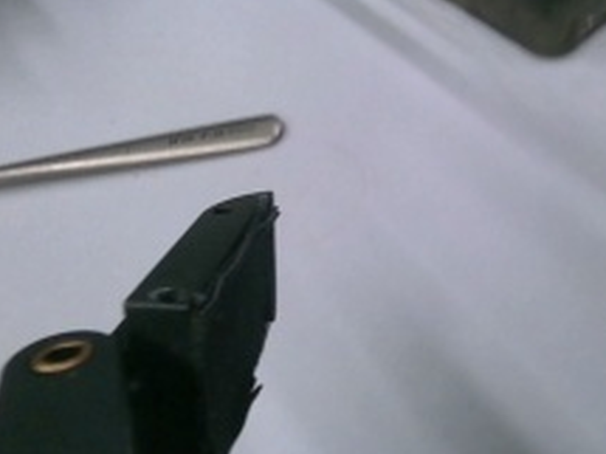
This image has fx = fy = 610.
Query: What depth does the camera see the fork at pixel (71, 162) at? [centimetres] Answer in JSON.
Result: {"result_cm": 22.2}
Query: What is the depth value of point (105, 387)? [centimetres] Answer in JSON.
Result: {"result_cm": 6.5}
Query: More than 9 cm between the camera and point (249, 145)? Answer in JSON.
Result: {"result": true}
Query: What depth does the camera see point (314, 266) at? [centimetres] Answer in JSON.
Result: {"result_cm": 17.8}
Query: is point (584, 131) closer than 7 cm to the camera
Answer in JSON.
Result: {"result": false}
